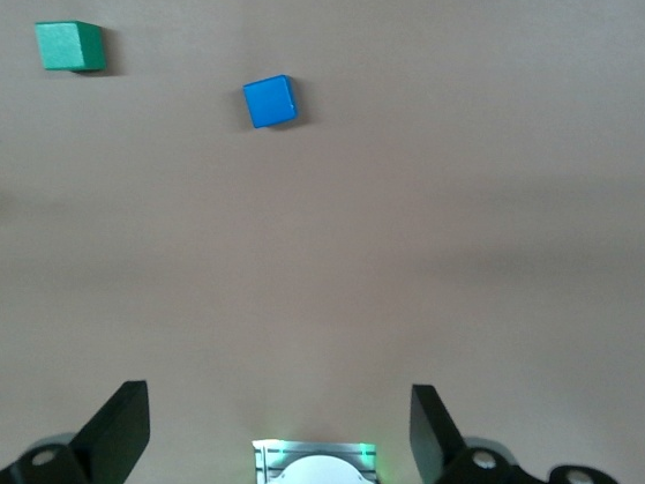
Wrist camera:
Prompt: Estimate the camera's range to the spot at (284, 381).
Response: About 26.7 in from the camera.

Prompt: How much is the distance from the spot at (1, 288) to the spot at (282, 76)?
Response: About 20.2 in, straight-line.

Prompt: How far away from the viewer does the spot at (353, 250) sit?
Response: The camera is 23.8 in from the spot at (353, 250).

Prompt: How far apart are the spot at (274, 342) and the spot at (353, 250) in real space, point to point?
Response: Close to 7.2 in.

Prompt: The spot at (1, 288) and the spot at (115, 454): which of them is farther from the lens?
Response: The spot at (1, 288) lies farther out.

